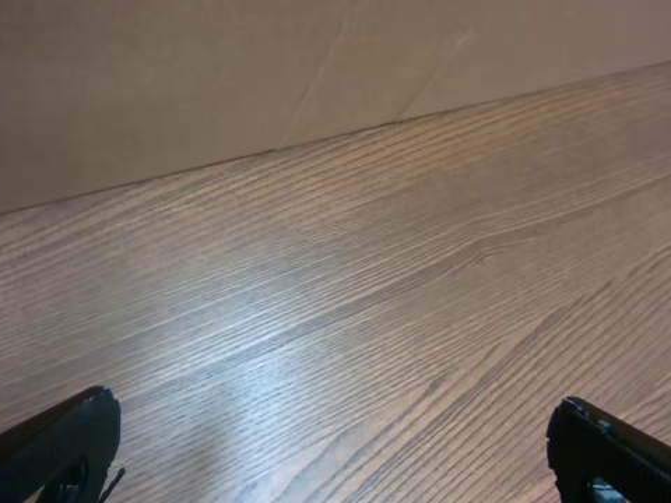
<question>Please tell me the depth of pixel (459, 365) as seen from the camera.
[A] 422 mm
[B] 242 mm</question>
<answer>[A]</answer>
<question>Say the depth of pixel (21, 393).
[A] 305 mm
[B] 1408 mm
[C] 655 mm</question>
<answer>[A]</answer>
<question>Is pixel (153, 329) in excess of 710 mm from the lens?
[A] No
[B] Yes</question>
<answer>[A]</answer>
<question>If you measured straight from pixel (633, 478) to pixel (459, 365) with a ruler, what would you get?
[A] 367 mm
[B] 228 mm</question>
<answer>[A]</answer>
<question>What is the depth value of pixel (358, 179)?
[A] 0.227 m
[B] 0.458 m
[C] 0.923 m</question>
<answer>[B]</answer>
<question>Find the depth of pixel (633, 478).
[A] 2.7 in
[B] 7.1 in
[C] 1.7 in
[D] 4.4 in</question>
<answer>[A]</answer>
